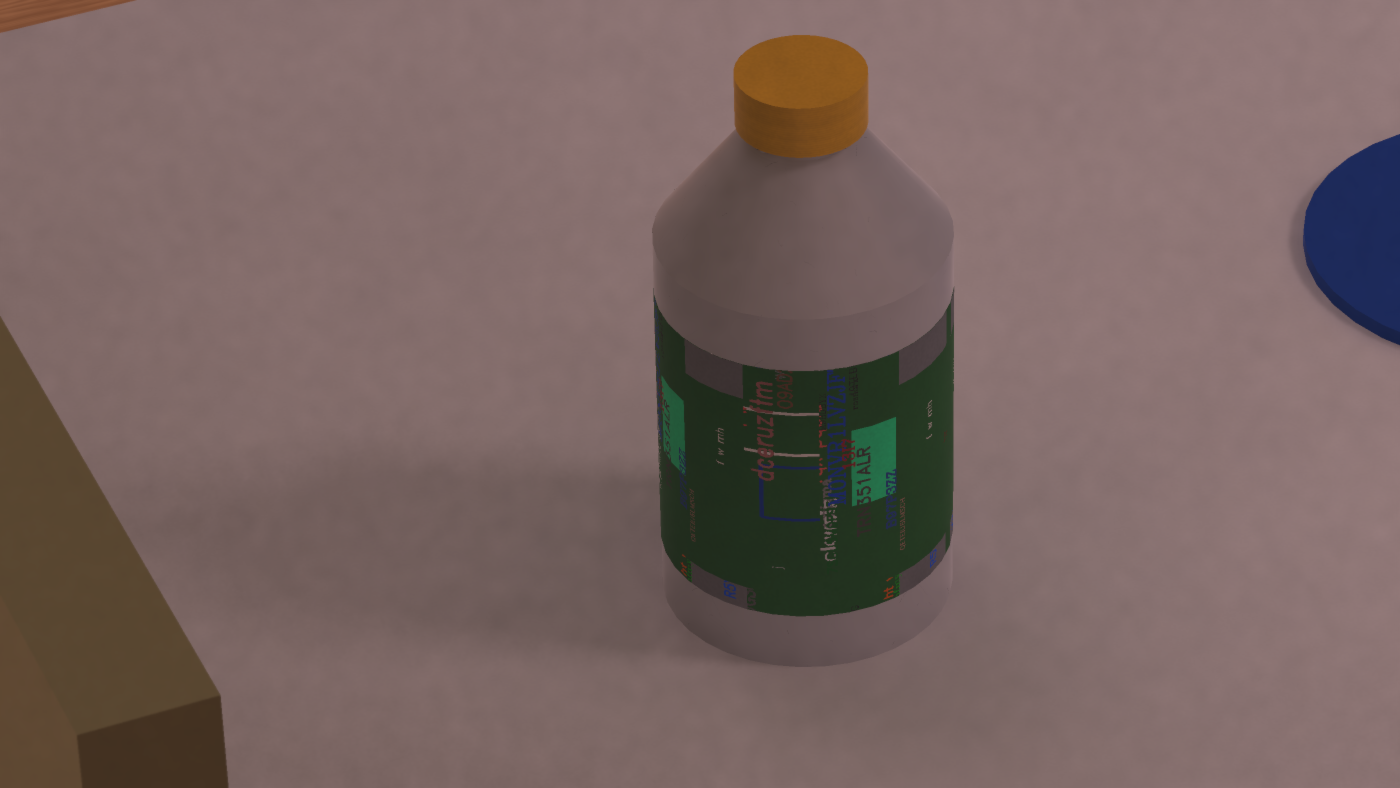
Give me the depth of the bottle at (804, 374). In m, please. No need to be exact. 1.3 m.
Quick one: is the bottle at (804, 374) under 0.09 m wide? Yes.
